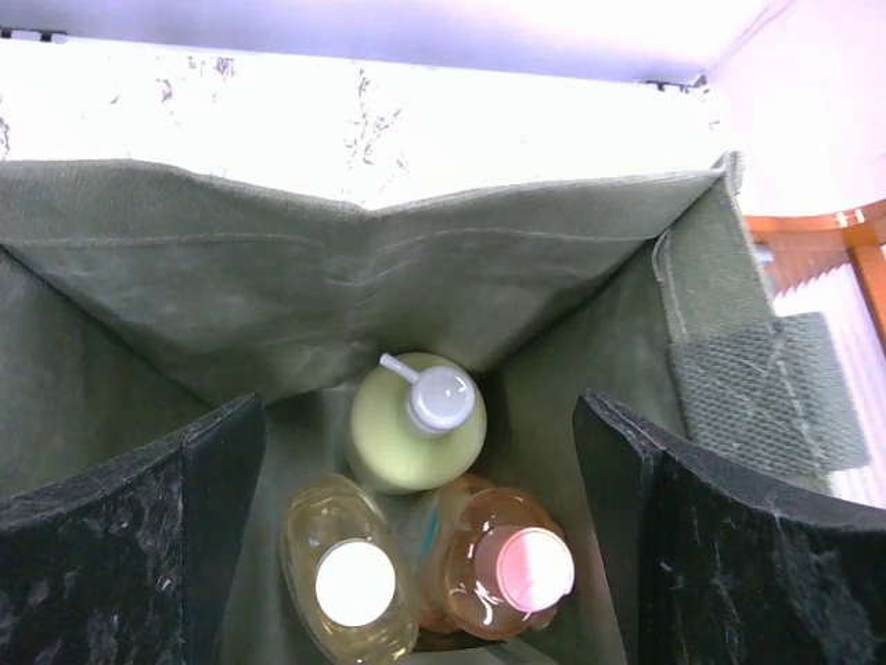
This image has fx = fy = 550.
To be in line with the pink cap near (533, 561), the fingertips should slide 1.5 inches right.
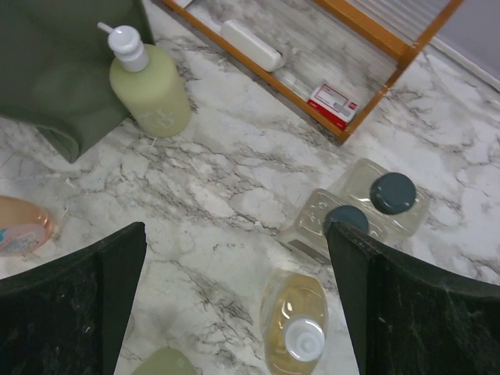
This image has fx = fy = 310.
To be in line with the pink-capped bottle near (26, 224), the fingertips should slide 10.1 inches left.
